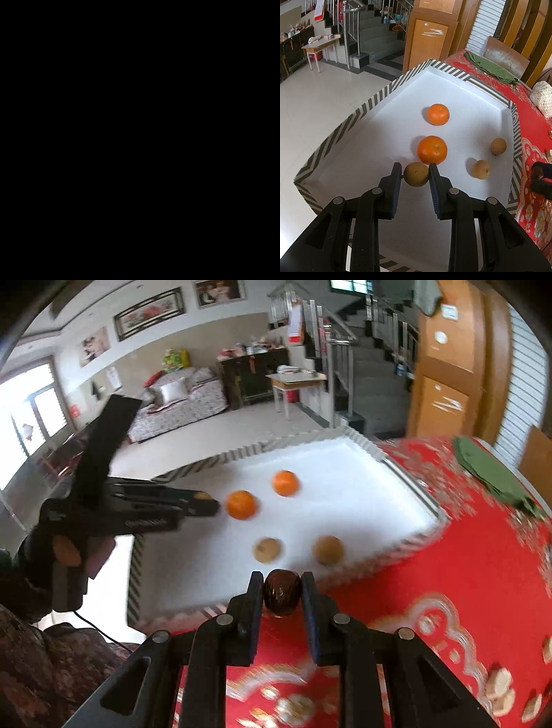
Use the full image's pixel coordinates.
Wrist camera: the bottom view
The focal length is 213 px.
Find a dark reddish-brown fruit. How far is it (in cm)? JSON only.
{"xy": [281, 592], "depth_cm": 11.2}
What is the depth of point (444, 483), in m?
0.252
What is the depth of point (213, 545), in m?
0.226
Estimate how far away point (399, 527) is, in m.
0.210
